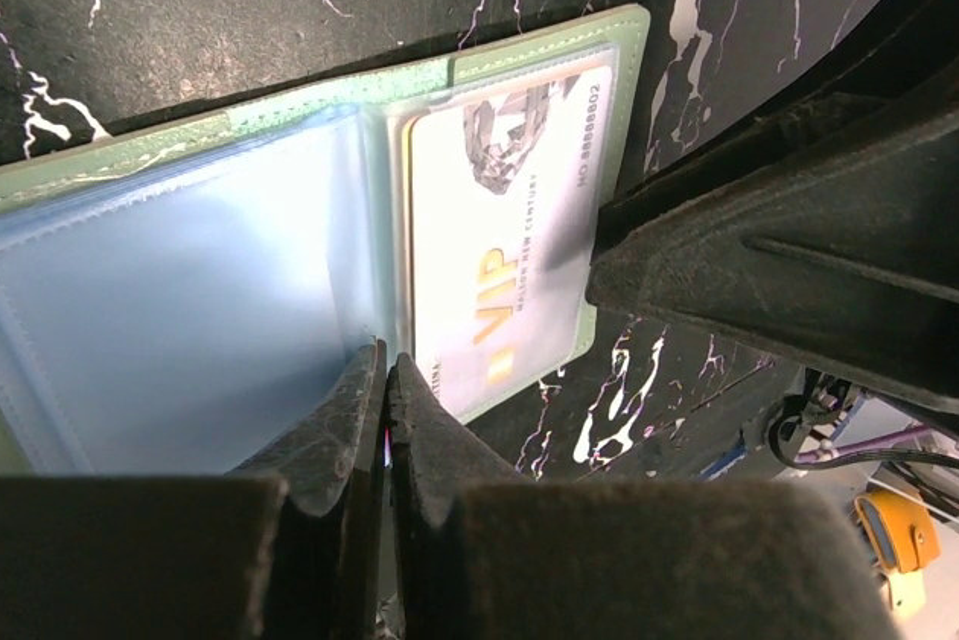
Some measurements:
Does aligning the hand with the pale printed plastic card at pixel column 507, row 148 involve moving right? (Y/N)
Y

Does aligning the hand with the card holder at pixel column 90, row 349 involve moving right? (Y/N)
N

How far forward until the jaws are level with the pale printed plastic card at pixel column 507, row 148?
3.1 centimeters

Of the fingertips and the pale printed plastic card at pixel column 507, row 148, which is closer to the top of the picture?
the pale printed plastic card at pixel column 507, row 148

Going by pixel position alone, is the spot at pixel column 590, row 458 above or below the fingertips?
below

